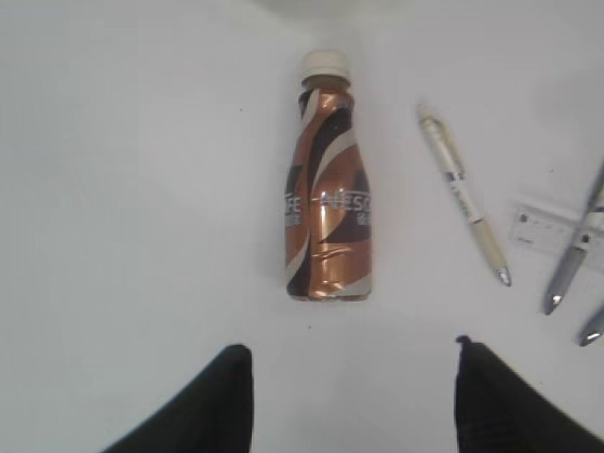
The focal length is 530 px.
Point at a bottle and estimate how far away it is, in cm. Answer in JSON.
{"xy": [327, 188], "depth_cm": 32.9}
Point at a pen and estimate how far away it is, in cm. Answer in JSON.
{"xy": [438, 135], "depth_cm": 38.5}
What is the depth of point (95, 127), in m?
0.36
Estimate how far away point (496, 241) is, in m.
0.40
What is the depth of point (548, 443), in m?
0.08
